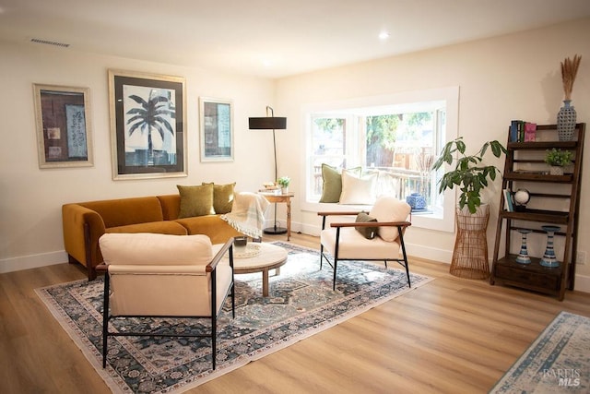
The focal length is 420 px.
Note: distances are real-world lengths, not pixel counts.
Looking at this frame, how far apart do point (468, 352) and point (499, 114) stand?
265 centimetres

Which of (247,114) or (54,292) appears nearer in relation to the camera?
(54,292)

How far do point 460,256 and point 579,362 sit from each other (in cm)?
200

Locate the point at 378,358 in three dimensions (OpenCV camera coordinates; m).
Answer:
(0.54, 1.05, 2.73)

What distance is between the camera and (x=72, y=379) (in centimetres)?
247

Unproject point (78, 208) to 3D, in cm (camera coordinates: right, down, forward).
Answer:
(-231, 13, 448)

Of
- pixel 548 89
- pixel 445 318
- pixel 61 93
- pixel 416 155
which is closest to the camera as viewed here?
pixel 445 318

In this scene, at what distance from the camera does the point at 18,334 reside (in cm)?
306

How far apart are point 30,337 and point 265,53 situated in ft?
12.2

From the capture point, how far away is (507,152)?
4109 millimetres

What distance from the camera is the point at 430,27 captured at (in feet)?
13.1

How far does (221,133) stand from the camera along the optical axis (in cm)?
633

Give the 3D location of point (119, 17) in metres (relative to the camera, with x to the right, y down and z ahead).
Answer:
(-1.54, -1.57, 3.68)

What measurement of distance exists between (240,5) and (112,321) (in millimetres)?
2695

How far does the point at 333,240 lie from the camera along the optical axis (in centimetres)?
418

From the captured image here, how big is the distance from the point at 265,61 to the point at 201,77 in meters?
1.09

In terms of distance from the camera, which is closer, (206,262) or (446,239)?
(206,262)

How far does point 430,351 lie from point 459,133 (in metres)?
2.73

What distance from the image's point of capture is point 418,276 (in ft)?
14.5

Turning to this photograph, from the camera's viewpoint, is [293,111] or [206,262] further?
[293,111]

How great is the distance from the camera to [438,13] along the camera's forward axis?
11.8 feet

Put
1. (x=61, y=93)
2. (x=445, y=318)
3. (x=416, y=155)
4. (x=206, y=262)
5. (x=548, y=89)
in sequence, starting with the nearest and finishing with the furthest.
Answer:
(x=206, y=262)
(x=445, y=318)
(x=548, y=89)
(x=61, y=93)
(x=416, y=155)

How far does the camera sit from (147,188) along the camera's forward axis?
5613 millimetres
